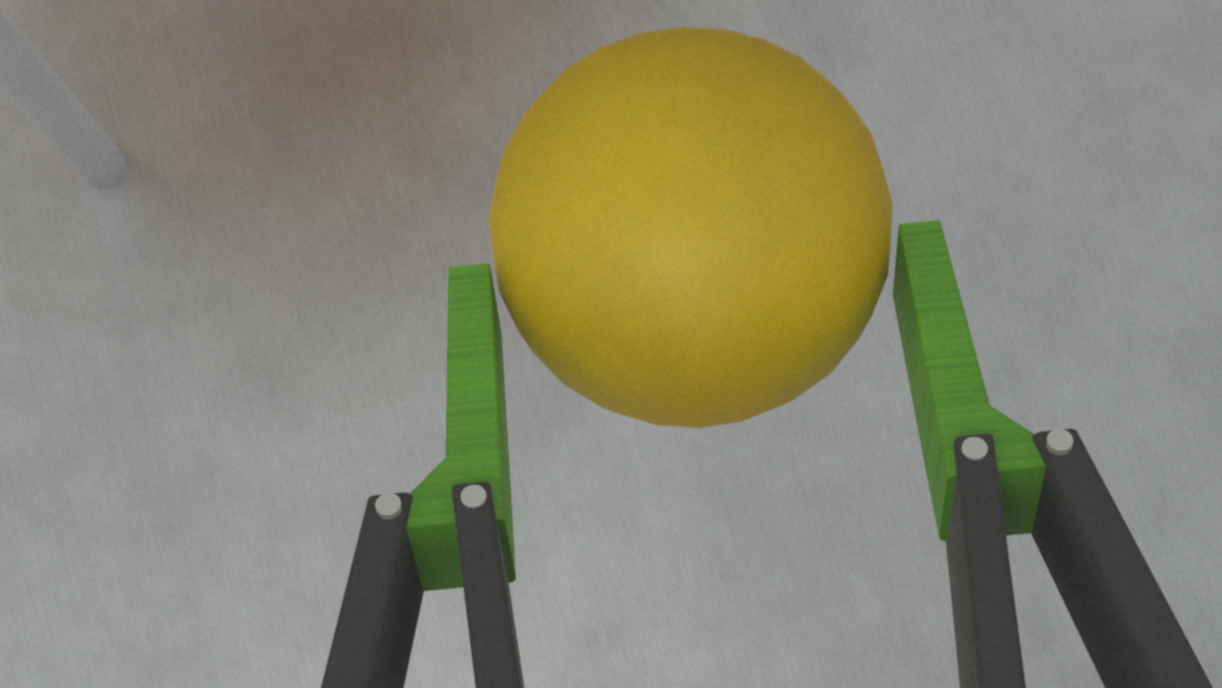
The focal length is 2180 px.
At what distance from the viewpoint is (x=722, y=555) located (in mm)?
1295

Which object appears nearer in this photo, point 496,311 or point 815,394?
point 496,311

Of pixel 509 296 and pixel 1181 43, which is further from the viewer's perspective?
pixel 1181 43

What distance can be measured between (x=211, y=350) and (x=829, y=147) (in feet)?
3.20

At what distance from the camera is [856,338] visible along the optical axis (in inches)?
16.54

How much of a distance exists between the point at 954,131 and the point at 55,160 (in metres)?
0.56

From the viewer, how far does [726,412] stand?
41.2 cm

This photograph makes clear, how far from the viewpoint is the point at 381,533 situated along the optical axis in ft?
1.25

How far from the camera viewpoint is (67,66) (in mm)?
1371

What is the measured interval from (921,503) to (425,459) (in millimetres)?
298

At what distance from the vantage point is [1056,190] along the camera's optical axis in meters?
1.34

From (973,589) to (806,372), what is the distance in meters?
0.06

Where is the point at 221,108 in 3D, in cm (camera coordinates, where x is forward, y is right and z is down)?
(136.3, -24.3, -14.7)

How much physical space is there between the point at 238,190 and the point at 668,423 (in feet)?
3.19

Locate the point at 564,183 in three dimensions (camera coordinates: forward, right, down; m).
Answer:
(0.396, -0.008, -0.029)

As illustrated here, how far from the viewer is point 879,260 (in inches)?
16.15

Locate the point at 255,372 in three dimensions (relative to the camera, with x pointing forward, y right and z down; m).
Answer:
(1.327, -0.216, 0.017)

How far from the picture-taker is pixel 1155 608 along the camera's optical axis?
364 mm

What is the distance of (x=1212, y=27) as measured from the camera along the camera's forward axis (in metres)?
1.36
